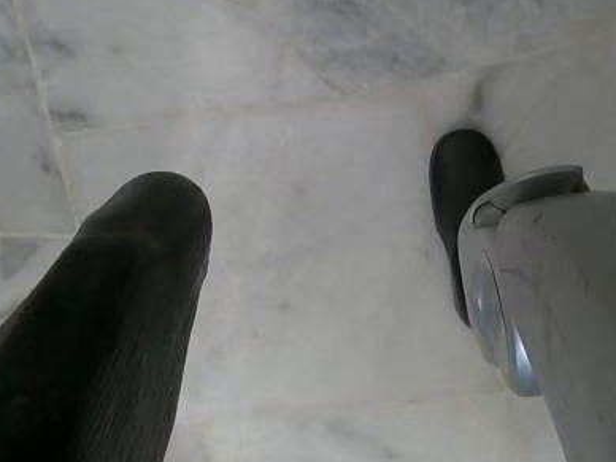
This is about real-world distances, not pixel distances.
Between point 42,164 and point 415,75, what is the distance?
384mm

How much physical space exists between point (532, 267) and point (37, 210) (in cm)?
59.2

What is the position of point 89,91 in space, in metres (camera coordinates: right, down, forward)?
(-0.213, -0.138, 0.647)

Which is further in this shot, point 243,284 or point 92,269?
point 243,284

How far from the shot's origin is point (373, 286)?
641 mm

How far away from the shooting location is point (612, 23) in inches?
21.71

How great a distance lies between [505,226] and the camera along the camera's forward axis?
26.8cm

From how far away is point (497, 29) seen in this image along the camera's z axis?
0.568 m

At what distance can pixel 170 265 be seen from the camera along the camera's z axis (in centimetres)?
8.2

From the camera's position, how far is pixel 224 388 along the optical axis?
692 mm

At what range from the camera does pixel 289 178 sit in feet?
2.072

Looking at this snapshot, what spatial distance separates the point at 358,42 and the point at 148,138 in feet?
0.744

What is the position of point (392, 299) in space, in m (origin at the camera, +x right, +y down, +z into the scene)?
(0.085, 0.067, 0.640)

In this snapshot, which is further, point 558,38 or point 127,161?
point 127,161

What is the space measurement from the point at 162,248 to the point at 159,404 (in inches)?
0.72

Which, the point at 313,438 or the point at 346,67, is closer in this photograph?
the point at 346,67

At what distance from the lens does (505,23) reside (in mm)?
566

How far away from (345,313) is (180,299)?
0.573 metres

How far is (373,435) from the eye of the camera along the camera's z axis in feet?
2.221

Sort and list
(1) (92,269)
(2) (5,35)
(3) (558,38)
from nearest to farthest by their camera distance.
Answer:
(1) (92,269) → (3) (558,38) → (2) (5,35)

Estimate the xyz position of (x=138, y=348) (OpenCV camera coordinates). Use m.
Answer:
(-0.018, 0.012, 0.073)

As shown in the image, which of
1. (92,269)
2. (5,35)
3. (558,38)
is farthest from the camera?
(5,35)

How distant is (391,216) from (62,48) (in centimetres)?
36.0
